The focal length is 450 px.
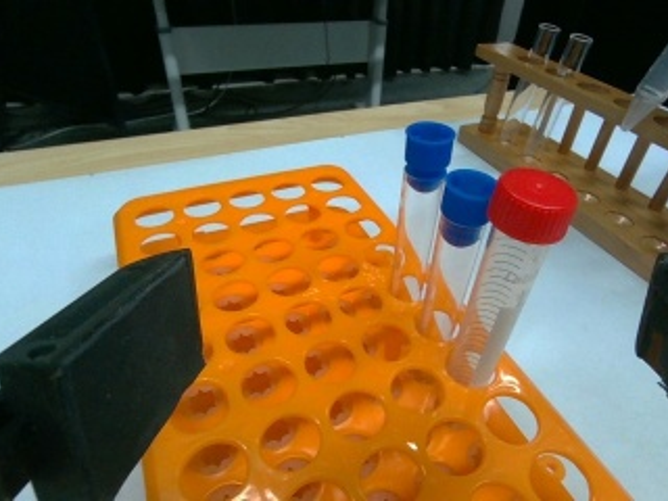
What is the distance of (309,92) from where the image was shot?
2143 mm

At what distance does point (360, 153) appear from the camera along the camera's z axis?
15.18 inches

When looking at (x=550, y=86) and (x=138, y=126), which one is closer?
(x=550, y=86)

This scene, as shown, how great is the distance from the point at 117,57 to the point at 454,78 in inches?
64.12

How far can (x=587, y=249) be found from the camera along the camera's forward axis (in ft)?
0.956

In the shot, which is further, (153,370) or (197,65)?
(197,65)

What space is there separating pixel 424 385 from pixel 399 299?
0.128ft

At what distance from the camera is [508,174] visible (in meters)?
0.115

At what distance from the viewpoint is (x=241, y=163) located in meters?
0.366

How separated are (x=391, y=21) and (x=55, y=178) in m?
2.162

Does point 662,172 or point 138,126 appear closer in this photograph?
point 662,172

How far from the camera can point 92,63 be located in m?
1.440

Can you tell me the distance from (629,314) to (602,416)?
79 millimetres

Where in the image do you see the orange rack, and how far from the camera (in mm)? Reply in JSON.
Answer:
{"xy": [278, 314], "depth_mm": 178}

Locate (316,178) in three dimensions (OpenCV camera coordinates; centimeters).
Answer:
(-0.9, -4.1, 25.9)

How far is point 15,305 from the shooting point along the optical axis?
9.67 inches

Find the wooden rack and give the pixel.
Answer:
(643,157)

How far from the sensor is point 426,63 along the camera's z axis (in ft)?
7.927

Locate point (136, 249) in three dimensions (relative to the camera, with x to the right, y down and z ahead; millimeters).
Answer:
(-86, 0, 209)
